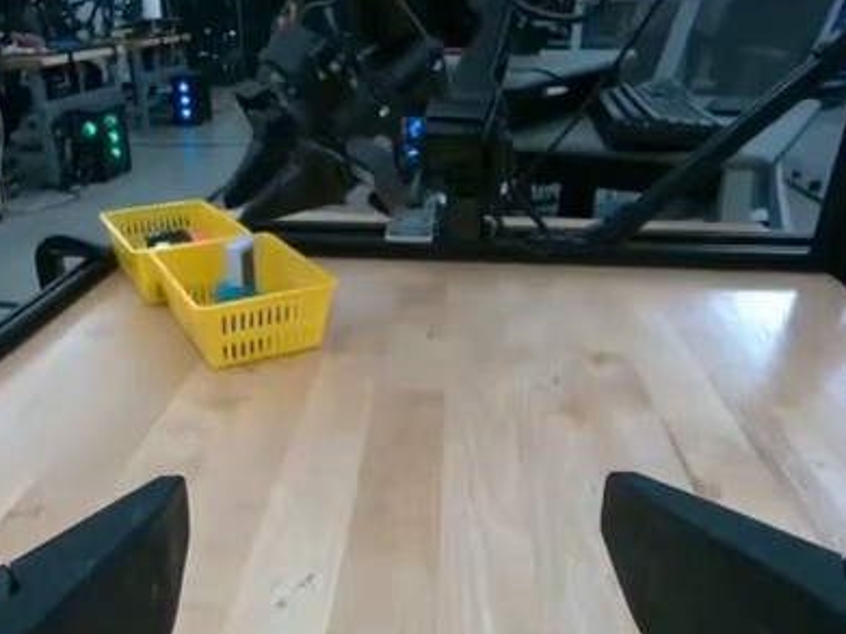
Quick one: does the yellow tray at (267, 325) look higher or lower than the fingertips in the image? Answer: higher
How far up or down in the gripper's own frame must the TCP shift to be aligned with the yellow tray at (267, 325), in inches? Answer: down: 3.5
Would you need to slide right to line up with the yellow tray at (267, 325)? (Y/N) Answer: N
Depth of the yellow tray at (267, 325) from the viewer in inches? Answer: 20.6
